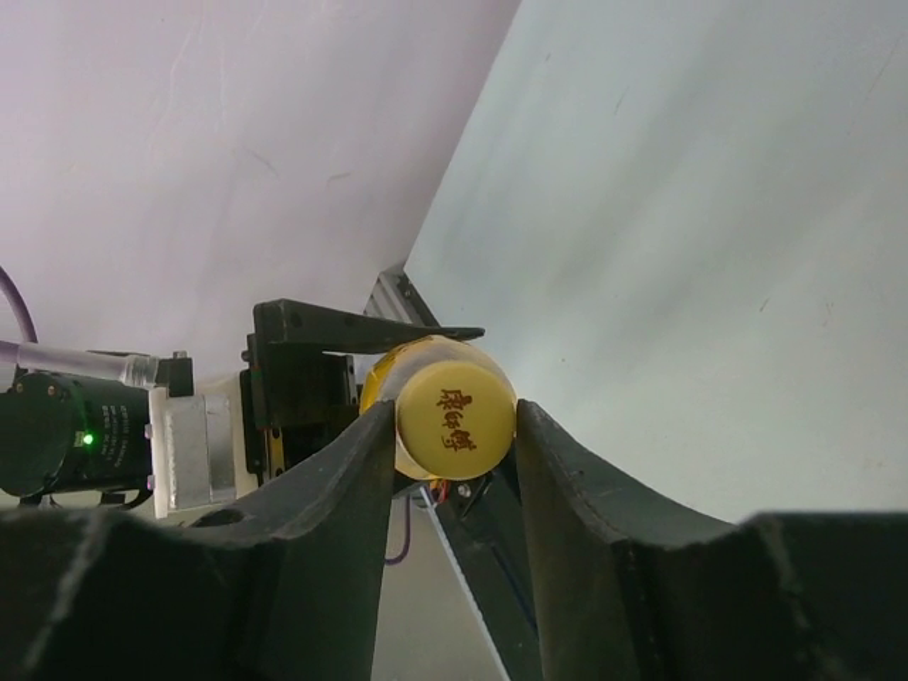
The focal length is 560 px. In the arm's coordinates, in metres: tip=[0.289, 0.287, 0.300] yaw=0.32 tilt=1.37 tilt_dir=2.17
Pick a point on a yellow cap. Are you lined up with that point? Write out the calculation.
Yellow cap: at (456, 407)
Spot straight below the gripper: (874, 469)
Gap right in the picture ≈ 0.009 m (as if seen from straight overhead; perspective puts the point's pixel left of the landing spot)
Gap up in the picture ≈ -0.003 m
Picture right, in the arm's axes = (cos(yaw), sin(yaw)) = (cos(0.32), sin(0.32)) = (0.949, 0.315)
Picture up, in the arm's axes = (-sin(yaw), cos(yaw)) = (-0.315, 0.949)
Move = gap right · picture right + gap up · picture up = 0.009 · (0.949, 0.315) + (-0.003) · (-0.315, 0.949) = (0.009, 0.000) m
New position = tip + move = (0.289, 0.287) + (0.009, 0.000) = (0.298, 0.287) m
Length of the move = √(0.009² + 0.000²) = 0.009 m
Lined up (within 0.02 m)? 0.009 < 0.02, so yes
